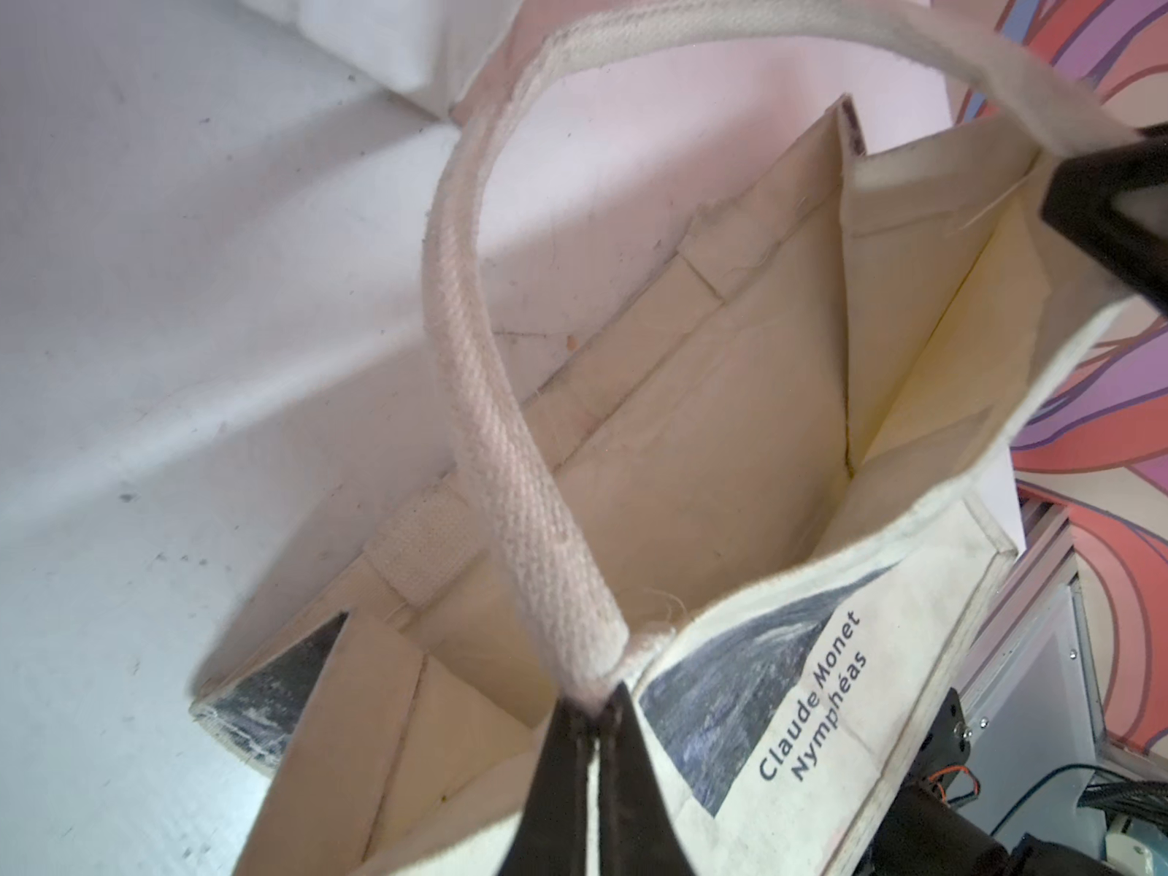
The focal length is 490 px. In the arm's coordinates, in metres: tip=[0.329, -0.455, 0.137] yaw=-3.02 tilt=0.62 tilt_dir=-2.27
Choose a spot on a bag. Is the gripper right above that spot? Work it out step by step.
Bag: at (674, 476)
Spot straight below the gripper: (454, 548)
Error right in the image: about 0.102 m
Error up in the image: about 0.022 m
Image right, in the arm's axes = (cos(yaw), sin(yaw)) = (cos(-3.02), sin(-3.02)) = (-0.993, -0.121)
Image up, in the arm's axes = (-sin(yaw), cos(yaw)) = (0.121, -0.993)
Move = error right * image right + error up * image up = 0.102 * (-0.993, -0.121) + 0.022 * (0.121, -0.993) = (-0.099, -0.034) m
Target = tip + move = (0.329, -0.455) + (-0.099, -0.034) = (0.230, -0.489) m
Length of the move = sqrt((-0.099)^2 + (-0.034)^2) = 0.105 m
Lined up (within 0.02 m)? 0.105 >= 0.02, so no
